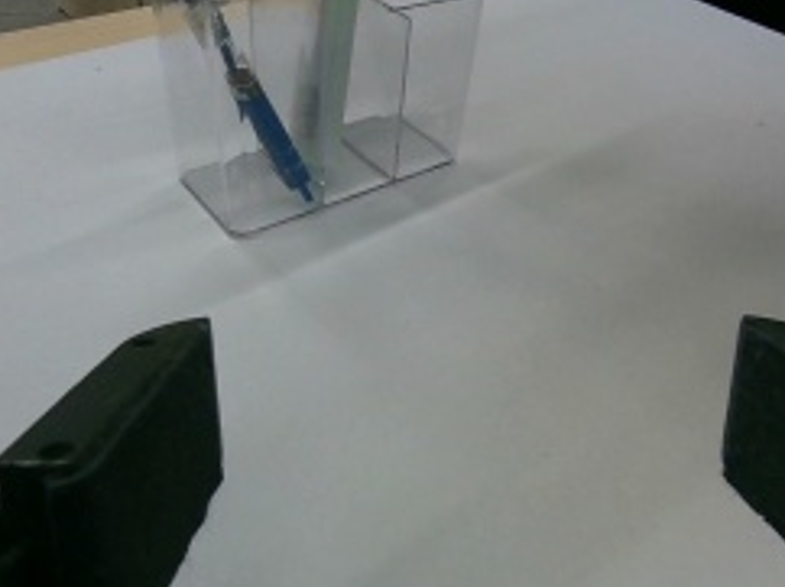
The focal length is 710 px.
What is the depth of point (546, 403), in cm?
25.2
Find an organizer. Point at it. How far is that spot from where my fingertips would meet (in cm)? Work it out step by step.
Where the fingertips would meet: pixel (478, 354), depth ≈ 11.4 cm
Organizer: pixel (355, 50), depth ≈ 27.7 cm
Ahead = object depth − fingertip depth = 27.7 − 11.4 = 16.3 cm
Right of the fingertips ≈ -3.4 cm
Down from the fingertips ≈ -10.9 cm
Total distance = √(ahead² + right² + down²) = √(16.3² + (-3.4)² + (-10.9)²) = 19.9 cm
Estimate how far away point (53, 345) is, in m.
0.25
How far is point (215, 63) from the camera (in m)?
0.25
